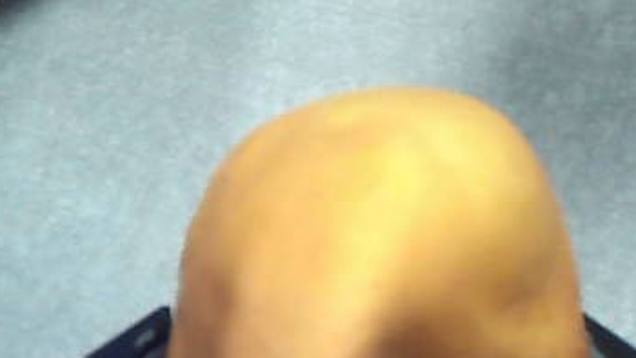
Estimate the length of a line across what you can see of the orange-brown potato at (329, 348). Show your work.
Physical size ≈ 5.3 cm
Edges: (169, 348), (587, 348)
Size in the image = 587 − 169 = 418 px
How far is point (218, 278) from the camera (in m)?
0.096
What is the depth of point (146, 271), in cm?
27.7
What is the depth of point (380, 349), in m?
0.085
